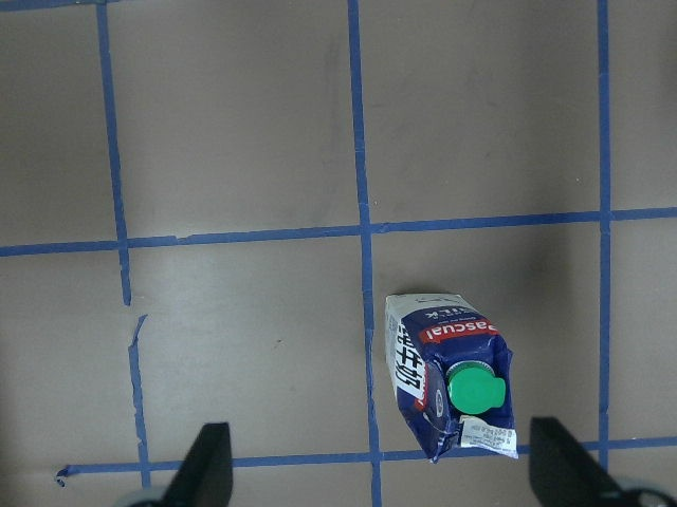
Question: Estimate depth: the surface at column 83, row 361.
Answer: 50.9 centimeters

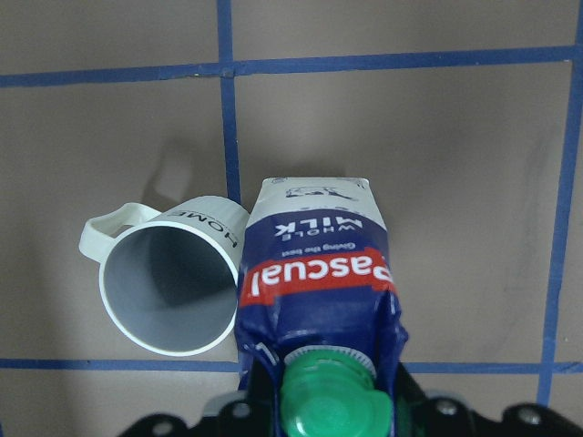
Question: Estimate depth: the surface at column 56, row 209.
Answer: 33.4 centimeters

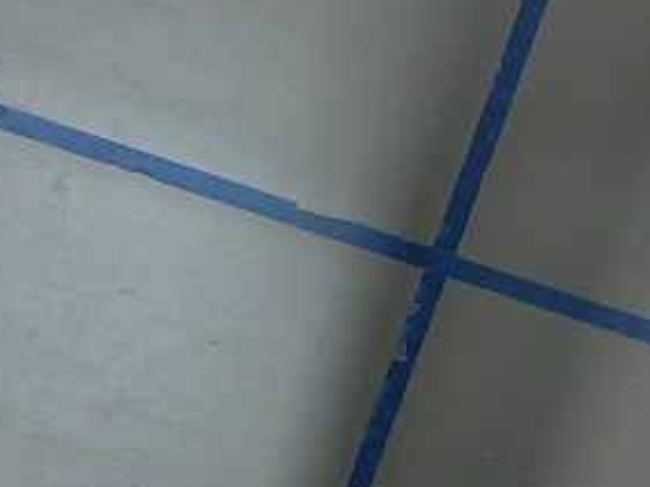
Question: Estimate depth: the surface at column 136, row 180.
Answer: 43.4 centimeters

